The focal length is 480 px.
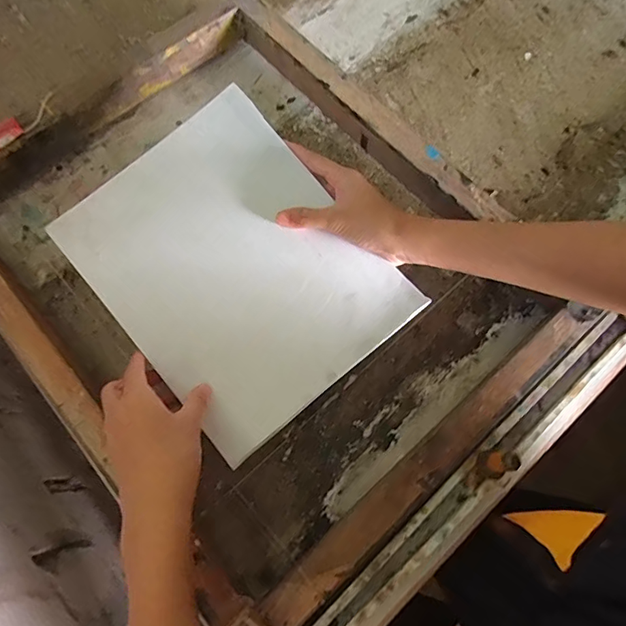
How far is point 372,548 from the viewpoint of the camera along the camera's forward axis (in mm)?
337

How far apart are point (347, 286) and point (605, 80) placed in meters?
0.42

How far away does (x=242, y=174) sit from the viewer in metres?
0.43

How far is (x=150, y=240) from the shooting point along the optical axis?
1.356 ft

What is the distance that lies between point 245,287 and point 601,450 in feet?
3.86

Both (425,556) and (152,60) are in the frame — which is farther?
(152,60)

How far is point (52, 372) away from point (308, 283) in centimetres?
21.9

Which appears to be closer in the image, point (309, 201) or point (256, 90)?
point (309, 201)

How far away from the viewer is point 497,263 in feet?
1.19

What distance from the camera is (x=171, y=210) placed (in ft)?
1.38

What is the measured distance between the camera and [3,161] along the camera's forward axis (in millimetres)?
464

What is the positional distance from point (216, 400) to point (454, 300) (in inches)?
9.53

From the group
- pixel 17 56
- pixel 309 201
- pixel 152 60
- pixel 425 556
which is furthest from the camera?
pixel 17 56

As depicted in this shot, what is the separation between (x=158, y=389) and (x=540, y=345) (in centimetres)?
31.3

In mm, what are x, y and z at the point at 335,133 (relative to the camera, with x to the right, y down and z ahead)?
(24, -195, 520)

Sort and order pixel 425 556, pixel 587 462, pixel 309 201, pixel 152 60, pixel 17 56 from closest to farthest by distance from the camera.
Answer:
pixel 425 556 → pixel 309 201 → pixel 152 60 → pixel 17 56 → pixel 587 462

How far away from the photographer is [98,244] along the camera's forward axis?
16.02 inches

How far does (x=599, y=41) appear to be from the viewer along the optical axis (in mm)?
577

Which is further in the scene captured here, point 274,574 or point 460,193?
point 460,193

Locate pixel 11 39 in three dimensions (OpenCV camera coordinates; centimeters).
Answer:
(-35.3, -32.1, 56.2)

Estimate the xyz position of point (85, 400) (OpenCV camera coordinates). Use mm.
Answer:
(-176, 68, 370)

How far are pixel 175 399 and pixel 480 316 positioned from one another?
11.33 inches

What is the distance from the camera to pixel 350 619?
1.141ft
